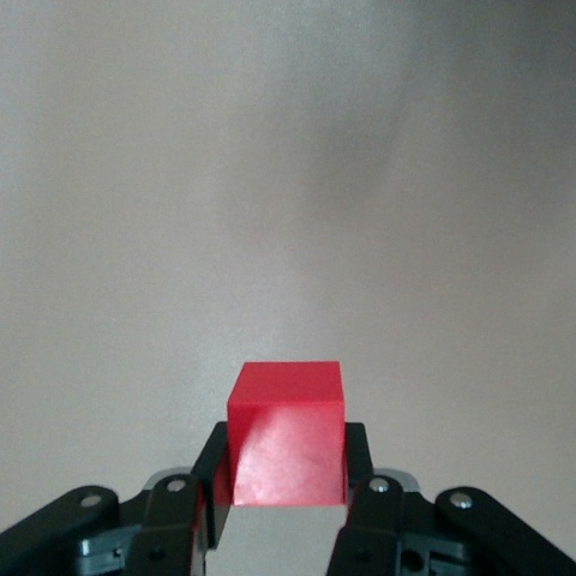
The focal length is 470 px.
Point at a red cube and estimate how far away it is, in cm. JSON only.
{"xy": [287, 435], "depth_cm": 13.7}
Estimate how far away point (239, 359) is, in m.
0.337
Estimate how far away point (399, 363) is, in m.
0.340
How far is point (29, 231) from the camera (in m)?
0.315
